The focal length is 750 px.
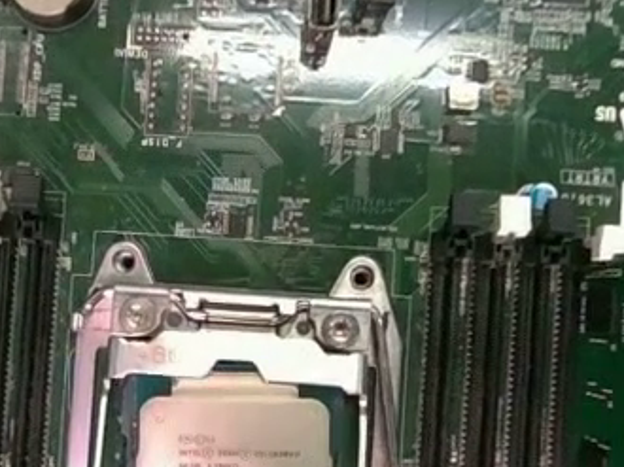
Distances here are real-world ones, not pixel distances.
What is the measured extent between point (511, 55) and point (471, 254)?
0.050m

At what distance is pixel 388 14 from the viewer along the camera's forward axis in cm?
18.5

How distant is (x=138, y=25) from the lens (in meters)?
0.180

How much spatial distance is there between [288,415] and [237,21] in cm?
9.3

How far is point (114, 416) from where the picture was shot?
16.7cm

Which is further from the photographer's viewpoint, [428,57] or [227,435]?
[428,57]

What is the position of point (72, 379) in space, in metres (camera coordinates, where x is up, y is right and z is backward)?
(-0.034, -0.056, -0.169)

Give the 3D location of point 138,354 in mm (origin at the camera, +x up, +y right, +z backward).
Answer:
(-27, -39, -167)

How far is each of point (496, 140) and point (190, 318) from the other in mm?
83

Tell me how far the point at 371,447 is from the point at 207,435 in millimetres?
38

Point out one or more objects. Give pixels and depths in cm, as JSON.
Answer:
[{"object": "cover", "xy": [116, 441], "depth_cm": 16.6}, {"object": "green board", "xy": [258, 99], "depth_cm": 18.1}]

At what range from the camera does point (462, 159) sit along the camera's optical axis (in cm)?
18.3

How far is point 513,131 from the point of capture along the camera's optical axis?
18.4 cm

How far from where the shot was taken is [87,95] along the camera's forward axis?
6.99 inches

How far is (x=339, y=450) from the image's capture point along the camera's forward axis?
0.555ft

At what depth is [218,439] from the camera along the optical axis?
0.164 meters
